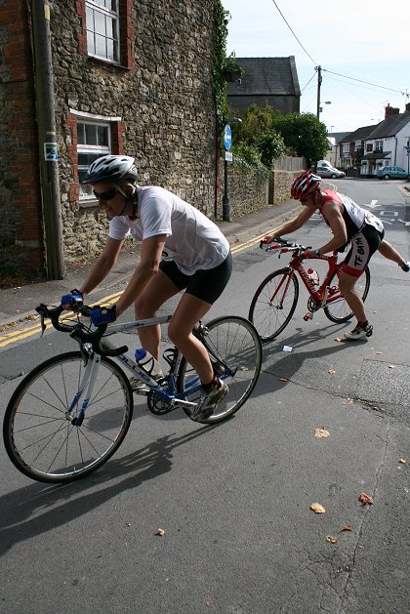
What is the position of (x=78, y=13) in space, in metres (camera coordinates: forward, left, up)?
(9.22, 2.22, 5.16)

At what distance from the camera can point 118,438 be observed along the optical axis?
349cm

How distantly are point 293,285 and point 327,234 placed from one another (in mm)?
9434

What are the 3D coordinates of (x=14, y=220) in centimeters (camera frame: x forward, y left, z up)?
(902, 328, 149)

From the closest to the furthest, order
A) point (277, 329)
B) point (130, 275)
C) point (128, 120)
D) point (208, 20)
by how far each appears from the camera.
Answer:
point (277, 329)
point (130, 275)
point (128, 120)
point (208, 20)

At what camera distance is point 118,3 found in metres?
10.7

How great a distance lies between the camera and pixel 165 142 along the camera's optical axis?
1302 centimetres

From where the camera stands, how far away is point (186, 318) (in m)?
3.42

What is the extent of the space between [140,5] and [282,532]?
38.1 ft

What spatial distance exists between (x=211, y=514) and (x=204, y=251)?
163cm

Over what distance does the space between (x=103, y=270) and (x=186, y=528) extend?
5.50 ft

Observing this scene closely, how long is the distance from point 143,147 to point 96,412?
939 cm

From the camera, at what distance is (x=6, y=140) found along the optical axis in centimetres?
873

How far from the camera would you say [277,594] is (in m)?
2.39

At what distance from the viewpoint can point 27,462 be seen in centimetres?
329

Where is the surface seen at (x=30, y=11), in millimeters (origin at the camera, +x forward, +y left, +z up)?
(8094, 2688, 4563)

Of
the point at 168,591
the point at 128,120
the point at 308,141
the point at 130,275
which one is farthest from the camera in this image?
the point at 308,141

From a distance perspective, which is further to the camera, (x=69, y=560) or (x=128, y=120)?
(x=128, y=120)

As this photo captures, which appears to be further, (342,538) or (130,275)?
(130,275)

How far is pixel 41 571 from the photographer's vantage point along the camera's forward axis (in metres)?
2.54

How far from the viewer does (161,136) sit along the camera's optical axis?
12773 millimetres

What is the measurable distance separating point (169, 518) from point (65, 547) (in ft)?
1.87

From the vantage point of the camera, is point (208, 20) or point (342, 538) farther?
point (208, 20)
